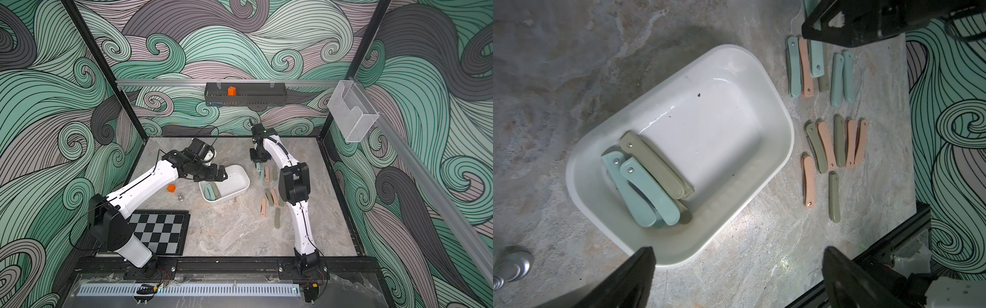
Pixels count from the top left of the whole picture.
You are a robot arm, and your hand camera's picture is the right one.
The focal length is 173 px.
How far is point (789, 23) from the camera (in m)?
0.307
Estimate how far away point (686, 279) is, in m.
0.263
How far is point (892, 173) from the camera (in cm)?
44.9
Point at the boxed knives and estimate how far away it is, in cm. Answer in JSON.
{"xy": [655, 165], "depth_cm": 22.0}
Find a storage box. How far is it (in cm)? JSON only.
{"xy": [720, 119], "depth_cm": 26.6}
